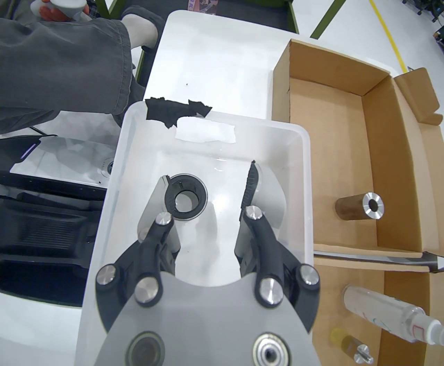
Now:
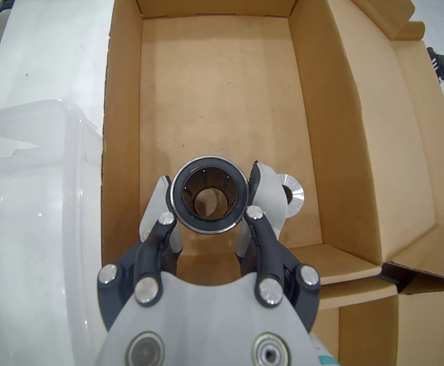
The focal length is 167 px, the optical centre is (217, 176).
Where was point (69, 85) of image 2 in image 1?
[222, 104]
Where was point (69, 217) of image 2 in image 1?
[306, 189]
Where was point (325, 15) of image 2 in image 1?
[394, 107]
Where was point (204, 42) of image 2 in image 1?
[313, 100]
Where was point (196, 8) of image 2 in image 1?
[311, 77]
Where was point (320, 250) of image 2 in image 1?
[380, 247]
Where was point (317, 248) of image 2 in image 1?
[377, 246]
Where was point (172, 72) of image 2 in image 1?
[294, 115]
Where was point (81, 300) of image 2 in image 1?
[310, 235]
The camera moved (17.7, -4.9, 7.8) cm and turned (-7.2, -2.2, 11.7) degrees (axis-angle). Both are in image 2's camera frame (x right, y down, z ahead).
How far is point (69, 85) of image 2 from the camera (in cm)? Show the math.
In image 1: (222, 104)
Lens distortion: too large to triangulate
Depth: about 19.9 cm
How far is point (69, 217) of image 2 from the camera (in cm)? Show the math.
In image 1: (306, 189)
Lens distortion: too large to triangulate
Depth: about 8.7 cm
